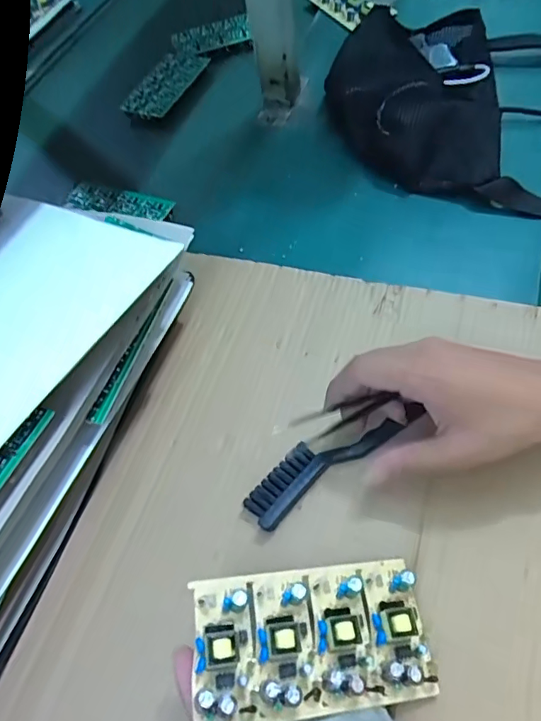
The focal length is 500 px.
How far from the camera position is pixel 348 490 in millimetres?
358

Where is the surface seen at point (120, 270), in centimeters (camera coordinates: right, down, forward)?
(-11.4, -6.8, 37.9)

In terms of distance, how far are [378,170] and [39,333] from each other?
358mm

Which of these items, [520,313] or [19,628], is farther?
[520,313]

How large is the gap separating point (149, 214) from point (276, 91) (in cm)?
21.5

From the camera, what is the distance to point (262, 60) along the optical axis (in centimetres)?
56.6

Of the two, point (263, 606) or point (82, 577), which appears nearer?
point (263, 606)

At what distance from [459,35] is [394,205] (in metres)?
0.231

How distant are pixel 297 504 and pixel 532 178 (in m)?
0.476

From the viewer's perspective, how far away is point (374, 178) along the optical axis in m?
0.516

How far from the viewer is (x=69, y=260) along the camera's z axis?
0.396m

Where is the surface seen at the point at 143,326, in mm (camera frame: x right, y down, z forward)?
(-100, -26, 394)

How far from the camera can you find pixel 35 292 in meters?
0.399

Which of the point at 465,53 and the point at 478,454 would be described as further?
the point at 465,53

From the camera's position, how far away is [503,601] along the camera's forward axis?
323 millimetres

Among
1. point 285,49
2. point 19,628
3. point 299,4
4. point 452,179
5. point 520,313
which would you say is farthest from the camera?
point 299,4

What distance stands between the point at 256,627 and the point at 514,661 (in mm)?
163

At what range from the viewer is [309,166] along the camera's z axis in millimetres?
537

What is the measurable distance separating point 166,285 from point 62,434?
0.484ft

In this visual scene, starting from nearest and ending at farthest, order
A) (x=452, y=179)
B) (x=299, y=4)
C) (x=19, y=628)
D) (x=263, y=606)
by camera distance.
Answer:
(x=263, y=606)
(x=19, y=628)
(x=452, y=179)
(x=299, y=4)

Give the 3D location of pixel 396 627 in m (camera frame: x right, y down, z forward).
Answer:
(0.071, 0.151, 0.285)

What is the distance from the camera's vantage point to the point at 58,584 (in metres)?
0.355

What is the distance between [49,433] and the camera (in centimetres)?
32.5
